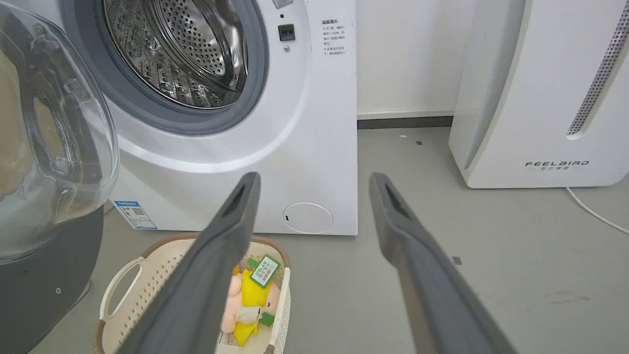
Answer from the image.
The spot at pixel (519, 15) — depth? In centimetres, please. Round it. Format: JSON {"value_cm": 48}
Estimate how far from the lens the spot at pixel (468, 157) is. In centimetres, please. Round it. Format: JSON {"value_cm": 73}
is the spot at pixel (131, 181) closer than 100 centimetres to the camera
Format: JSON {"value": true}
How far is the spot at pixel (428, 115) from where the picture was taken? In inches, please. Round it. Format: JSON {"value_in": 38}
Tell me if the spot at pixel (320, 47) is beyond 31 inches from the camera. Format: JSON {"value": false}
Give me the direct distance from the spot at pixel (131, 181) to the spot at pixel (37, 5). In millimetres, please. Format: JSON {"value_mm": 358}
